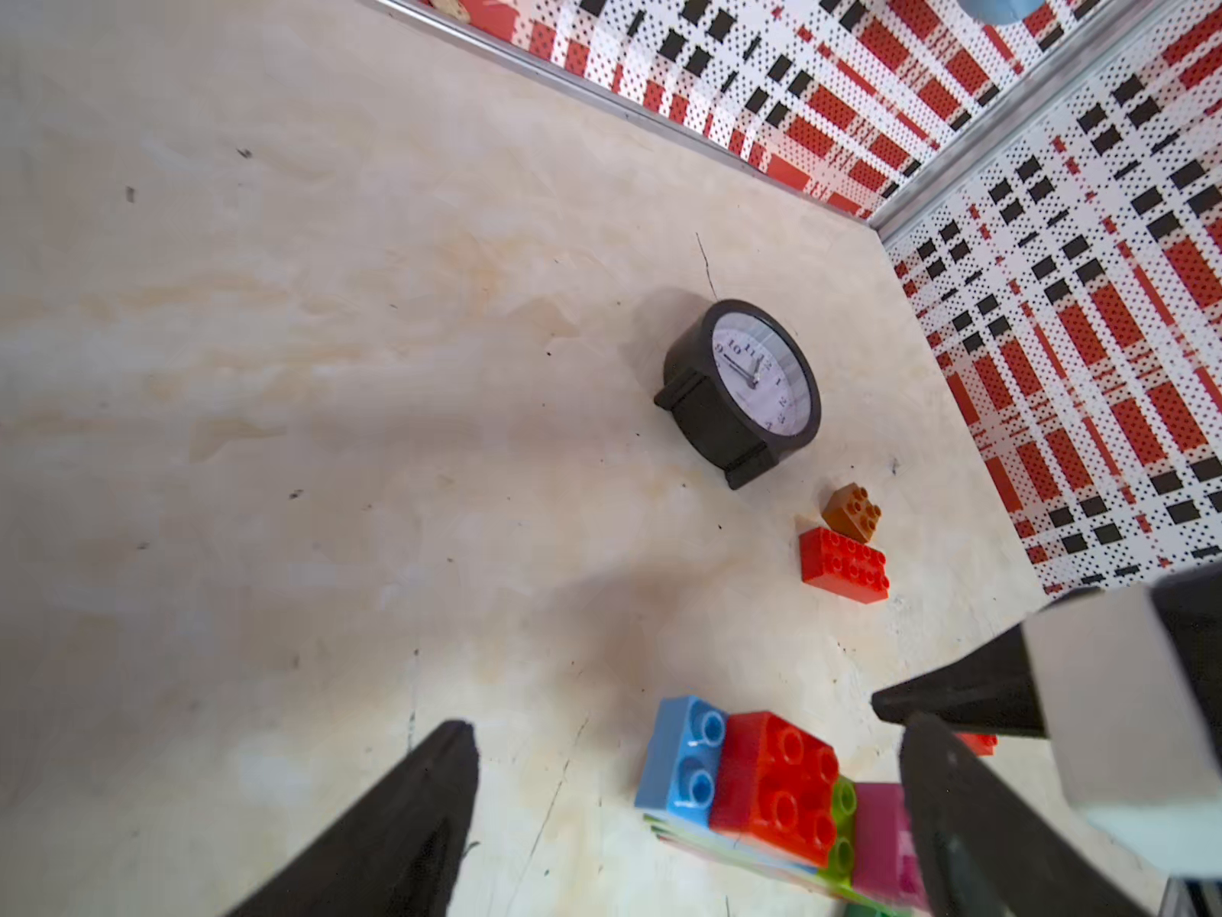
Between the black alarm clock at <741, 396> and the red block at <777, 766>, which is at greater depth?
Answer:
black alarm clock
will need to grip the red block at <777, 766>, how wide is it
Measure in metres. Number only.
Answer:
0.038
Measure the straight-line distance from the black alarm clock at <741, 396> to the red block at <777, 766>. Measure in metres. Number only.
Answer:
0.212
